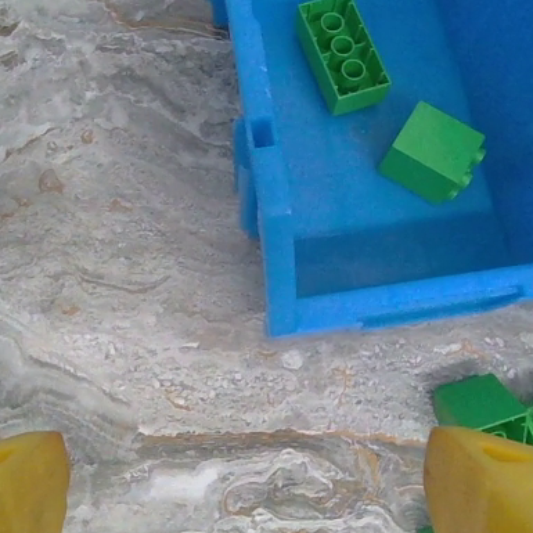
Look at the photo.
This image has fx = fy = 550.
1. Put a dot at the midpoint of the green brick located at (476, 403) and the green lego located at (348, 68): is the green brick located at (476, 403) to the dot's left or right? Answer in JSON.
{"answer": "right"}
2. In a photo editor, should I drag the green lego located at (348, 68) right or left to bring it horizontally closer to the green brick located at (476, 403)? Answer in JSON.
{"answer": "right"}
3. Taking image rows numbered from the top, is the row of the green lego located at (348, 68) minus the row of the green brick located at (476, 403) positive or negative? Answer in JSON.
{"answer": "negative"}
